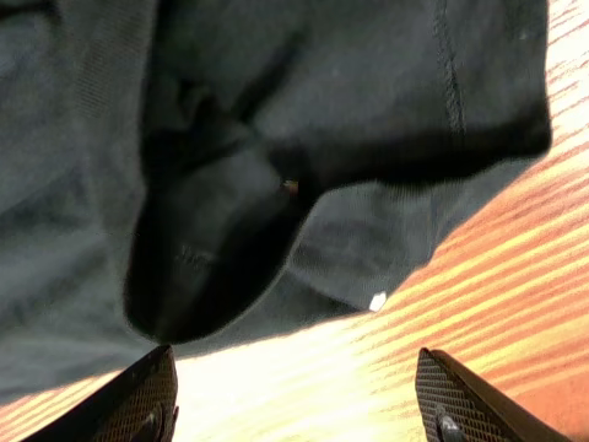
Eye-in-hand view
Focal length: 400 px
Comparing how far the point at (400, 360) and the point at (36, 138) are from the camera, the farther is the point at (400, 360).
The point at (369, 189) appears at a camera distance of 0.102 meters.
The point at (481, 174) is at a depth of 0.100 meters.
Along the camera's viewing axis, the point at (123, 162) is 0.101 meters out.
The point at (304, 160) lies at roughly 0.105 meters from the camera.
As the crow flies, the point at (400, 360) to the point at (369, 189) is 0.095 meters.
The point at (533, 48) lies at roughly 0.089 meters from the camera.
